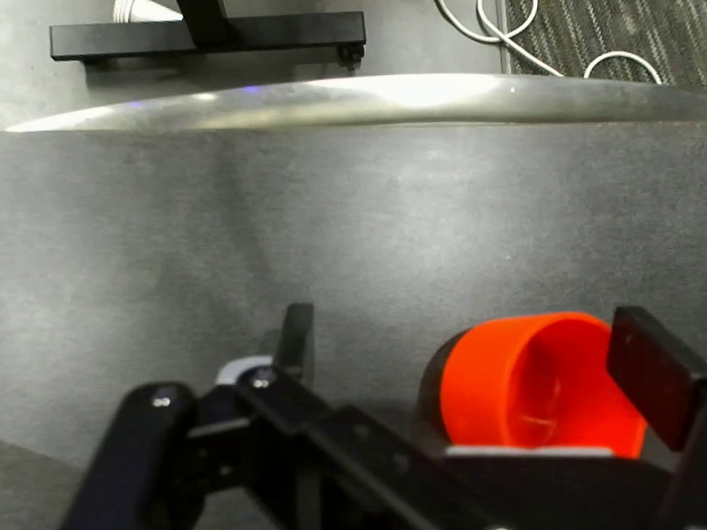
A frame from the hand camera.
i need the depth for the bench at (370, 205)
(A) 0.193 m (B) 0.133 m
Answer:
A
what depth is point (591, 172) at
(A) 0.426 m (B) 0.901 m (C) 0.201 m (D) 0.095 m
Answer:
C
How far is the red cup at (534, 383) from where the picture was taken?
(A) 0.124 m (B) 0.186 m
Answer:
B
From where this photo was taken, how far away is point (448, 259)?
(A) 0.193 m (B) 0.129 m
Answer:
A
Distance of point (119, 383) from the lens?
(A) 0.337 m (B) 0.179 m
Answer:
B
